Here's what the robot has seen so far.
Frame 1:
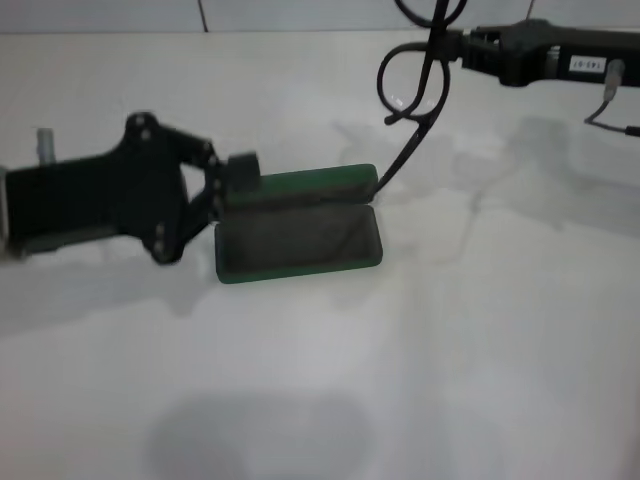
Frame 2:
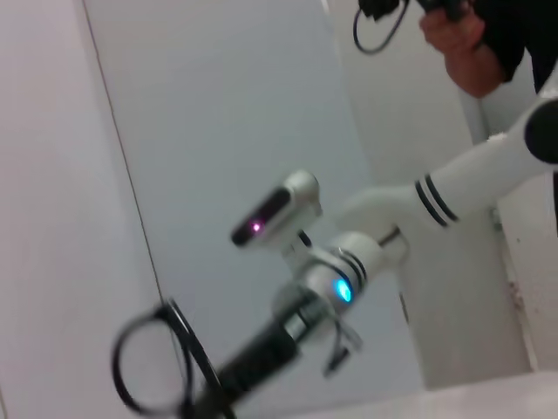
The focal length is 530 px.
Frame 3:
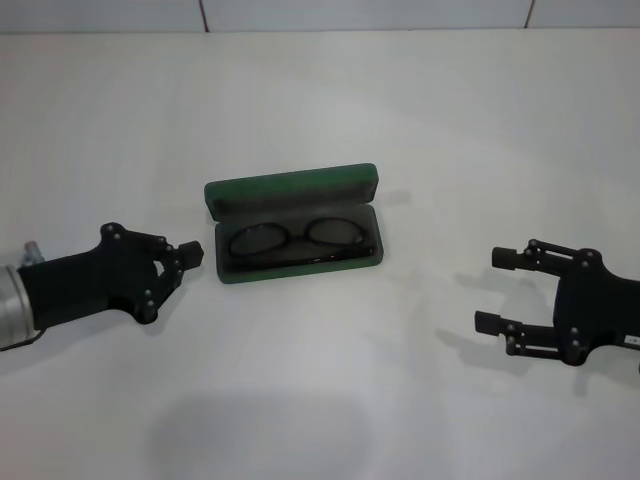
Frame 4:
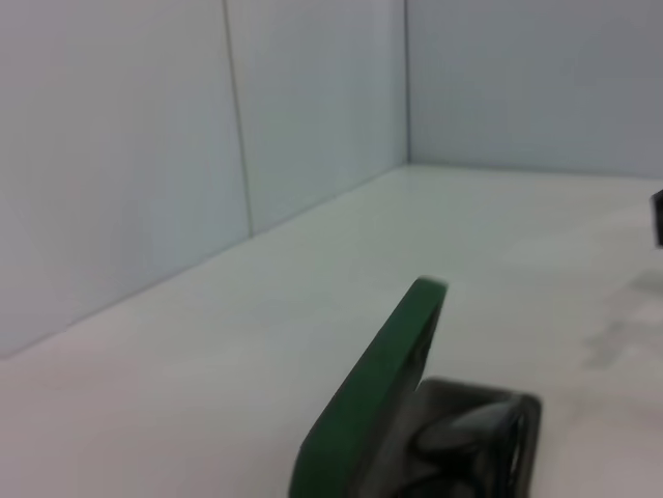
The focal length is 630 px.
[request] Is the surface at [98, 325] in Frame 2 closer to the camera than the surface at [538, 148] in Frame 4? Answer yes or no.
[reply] Yes
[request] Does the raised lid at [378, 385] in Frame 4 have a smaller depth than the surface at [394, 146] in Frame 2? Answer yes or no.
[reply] Yes
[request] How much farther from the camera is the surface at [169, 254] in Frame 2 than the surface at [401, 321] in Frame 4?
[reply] 598 millimeters
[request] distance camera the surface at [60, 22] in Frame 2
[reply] 805 millimeters
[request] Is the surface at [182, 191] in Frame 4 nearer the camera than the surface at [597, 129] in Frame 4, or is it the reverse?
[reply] The surface at [182, 191] in Frame 4
